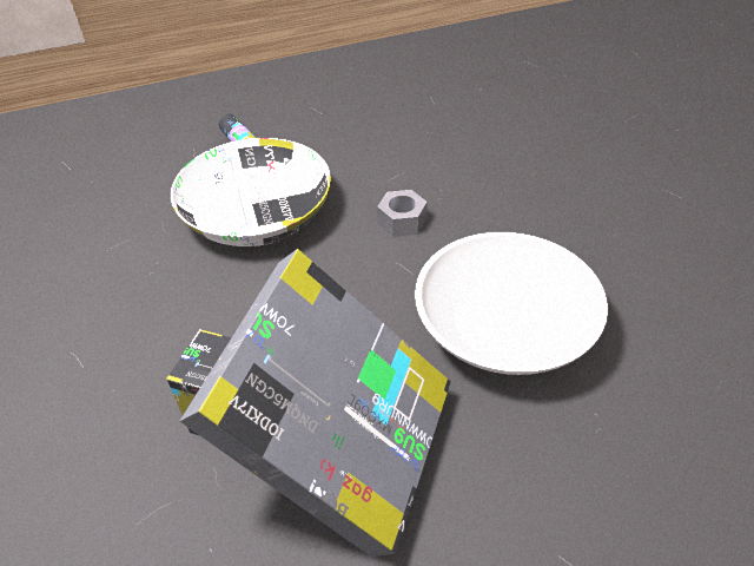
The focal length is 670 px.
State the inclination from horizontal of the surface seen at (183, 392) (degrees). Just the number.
90
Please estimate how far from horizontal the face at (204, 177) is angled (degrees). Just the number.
53
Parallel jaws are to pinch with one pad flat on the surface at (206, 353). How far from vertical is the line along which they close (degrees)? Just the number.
0
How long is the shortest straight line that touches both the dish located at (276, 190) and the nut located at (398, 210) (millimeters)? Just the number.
45
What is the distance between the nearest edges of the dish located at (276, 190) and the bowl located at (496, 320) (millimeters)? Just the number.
115
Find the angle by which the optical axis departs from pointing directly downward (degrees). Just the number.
44
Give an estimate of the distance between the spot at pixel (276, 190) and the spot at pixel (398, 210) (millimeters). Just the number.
119
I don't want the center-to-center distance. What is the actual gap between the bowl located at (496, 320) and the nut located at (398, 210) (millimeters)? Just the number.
59
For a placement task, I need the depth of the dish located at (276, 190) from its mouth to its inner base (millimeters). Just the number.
27
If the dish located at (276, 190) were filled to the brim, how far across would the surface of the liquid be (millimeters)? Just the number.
139
